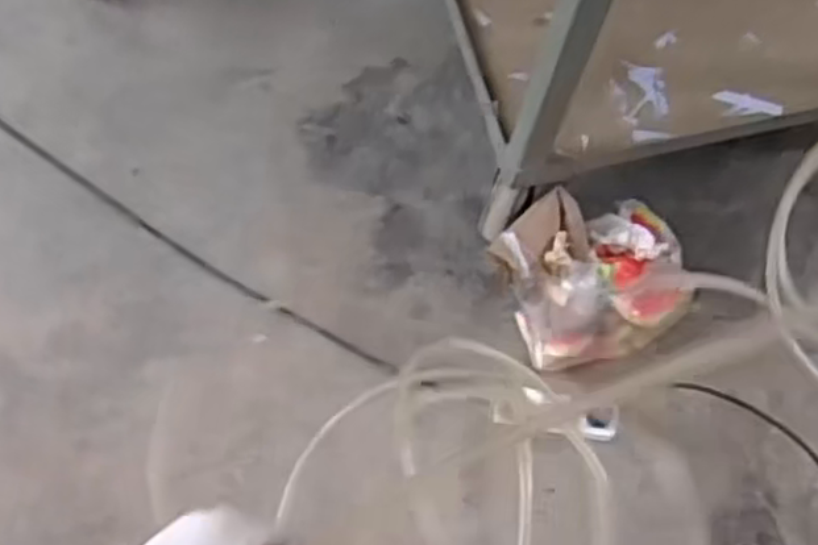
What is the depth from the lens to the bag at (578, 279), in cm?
132.2
